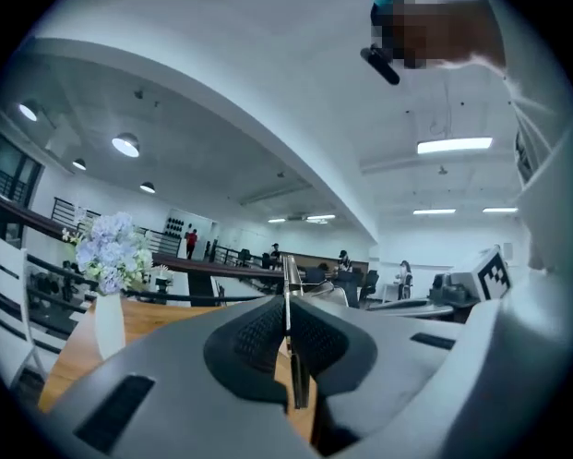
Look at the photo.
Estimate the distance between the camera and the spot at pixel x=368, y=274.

~4.25 m

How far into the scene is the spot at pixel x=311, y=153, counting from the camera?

~1.50 m

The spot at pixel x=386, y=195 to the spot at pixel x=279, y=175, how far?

~3.26 m

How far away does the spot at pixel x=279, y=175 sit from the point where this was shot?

~3.02 m

